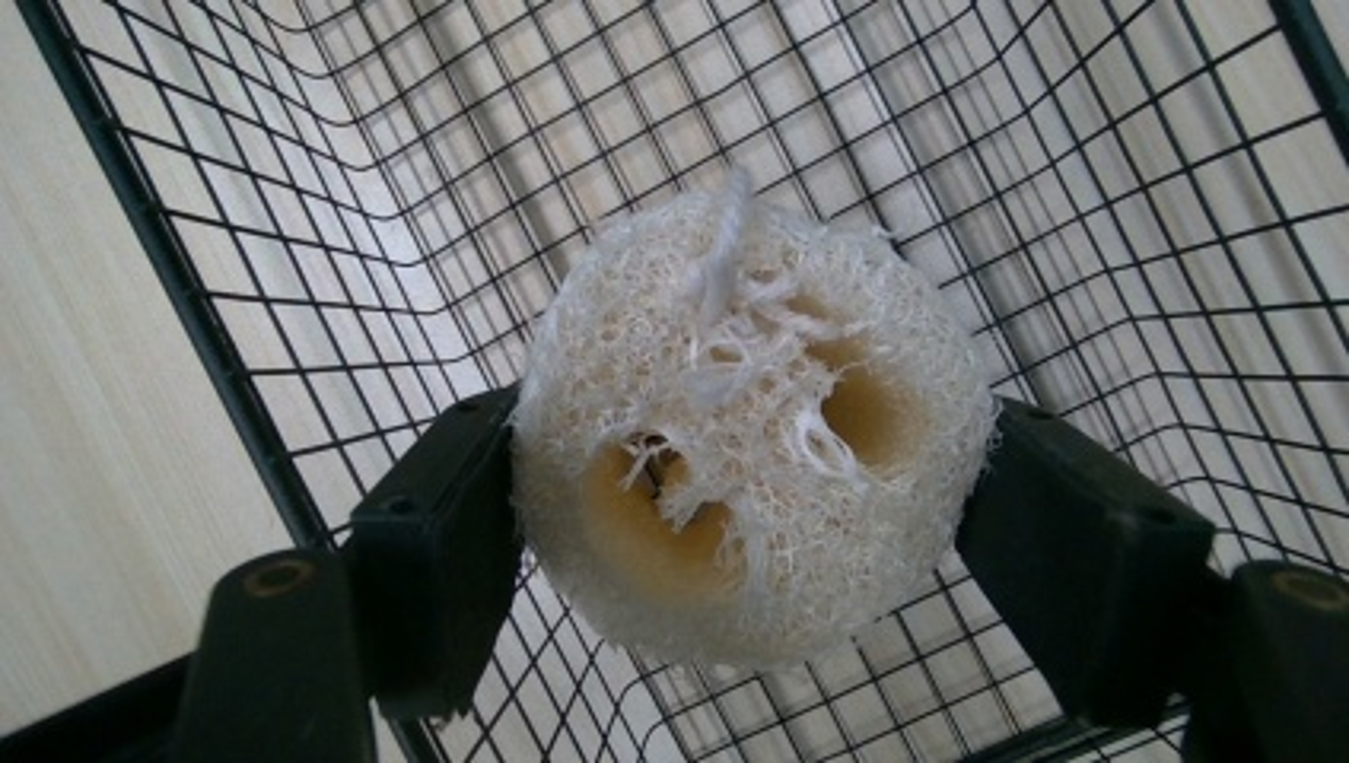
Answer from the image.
Q1. Looking at the loofah, how wide is it? A rough figure will do.
A1. 5cm

Q2. the basket vs the loofah, which is further away
A2. the basket

